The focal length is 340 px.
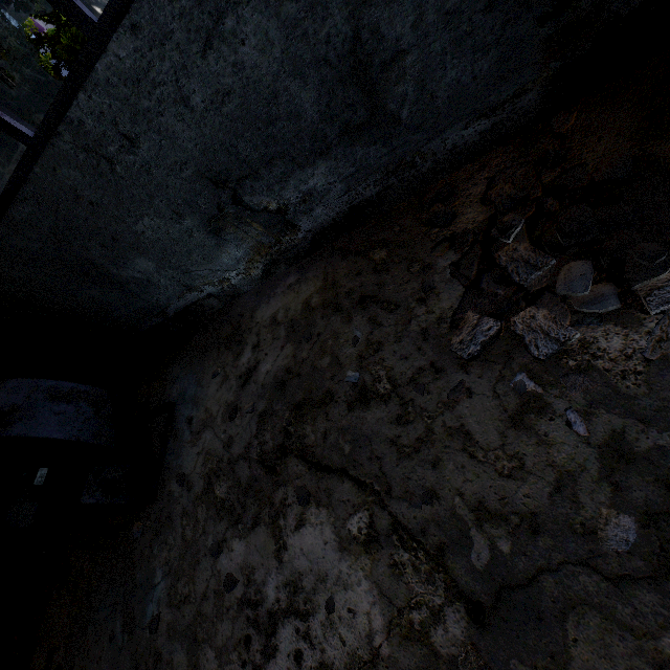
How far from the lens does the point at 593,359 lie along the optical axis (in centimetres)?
211

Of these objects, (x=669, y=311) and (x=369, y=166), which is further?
(x=369, y=166)

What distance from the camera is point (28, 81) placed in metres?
20.3

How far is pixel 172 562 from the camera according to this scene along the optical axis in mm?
3717

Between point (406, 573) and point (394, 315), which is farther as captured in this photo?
point (394, 315)

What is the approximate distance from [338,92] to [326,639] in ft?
13.9

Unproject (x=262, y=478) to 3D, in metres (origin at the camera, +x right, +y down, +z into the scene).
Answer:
(-0.74, 1.46, 3.40)

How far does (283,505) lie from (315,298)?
7.27 feet

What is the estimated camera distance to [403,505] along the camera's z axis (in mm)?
2457

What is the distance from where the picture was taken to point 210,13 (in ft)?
7.66

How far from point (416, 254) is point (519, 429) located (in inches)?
73.0

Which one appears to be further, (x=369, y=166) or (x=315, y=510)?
(x=369, y=166)

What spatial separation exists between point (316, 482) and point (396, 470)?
80cm

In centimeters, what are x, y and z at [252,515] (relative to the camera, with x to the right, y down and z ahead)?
(-81, 177, 328)

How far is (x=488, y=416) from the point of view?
2346 millimetres

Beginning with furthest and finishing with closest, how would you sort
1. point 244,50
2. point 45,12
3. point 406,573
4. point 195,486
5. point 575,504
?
point 45,12 → point 195,486 → point 244,50 → point 406,573 → point 575,504

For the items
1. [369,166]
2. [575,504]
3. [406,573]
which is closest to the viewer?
[575,504]

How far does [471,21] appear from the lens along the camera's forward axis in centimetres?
242

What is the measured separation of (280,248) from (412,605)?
3762mm

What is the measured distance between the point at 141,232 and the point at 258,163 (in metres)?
1.76

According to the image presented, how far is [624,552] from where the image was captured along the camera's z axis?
1.71 m

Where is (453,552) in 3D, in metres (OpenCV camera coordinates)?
(0.76, 1.40, 2.15)

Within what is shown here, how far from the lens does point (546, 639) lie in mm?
1753
